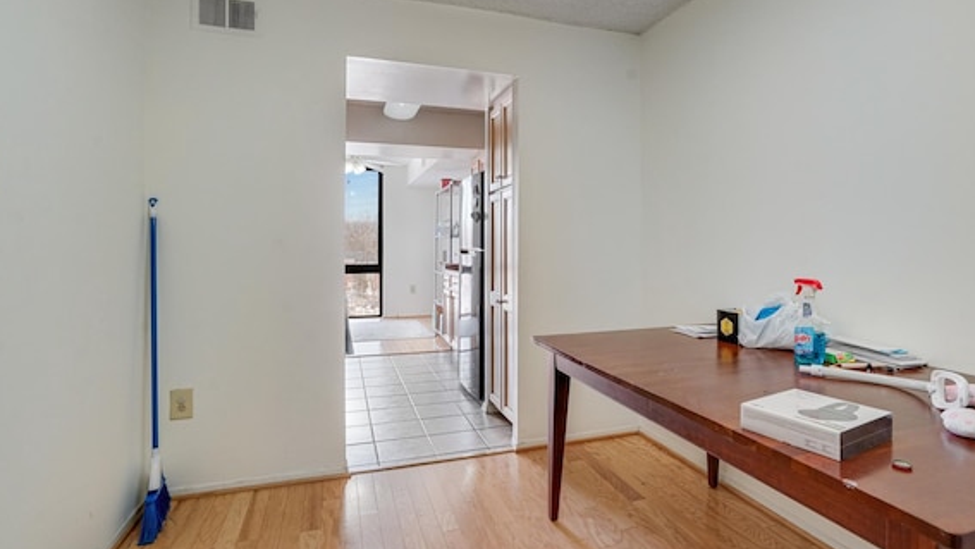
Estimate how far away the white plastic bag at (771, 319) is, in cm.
181.7
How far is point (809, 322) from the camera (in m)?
1.534
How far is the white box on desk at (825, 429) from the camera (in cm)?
97.6
